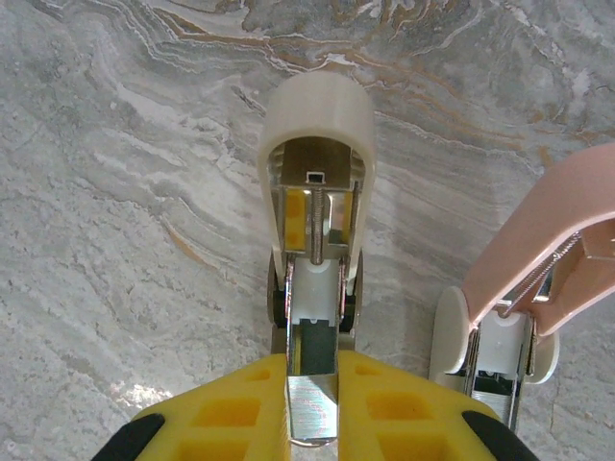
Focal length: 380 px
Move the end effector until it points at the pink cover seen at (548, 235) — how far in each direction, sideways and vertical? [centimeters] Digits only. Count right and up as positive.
[4.4, 4.1]
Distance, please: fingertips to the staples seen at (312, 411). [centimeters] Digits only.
1.7
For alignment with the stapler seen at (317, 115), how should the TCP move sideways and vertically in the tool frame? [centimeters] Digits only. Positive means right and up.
[0.0, 6.2]
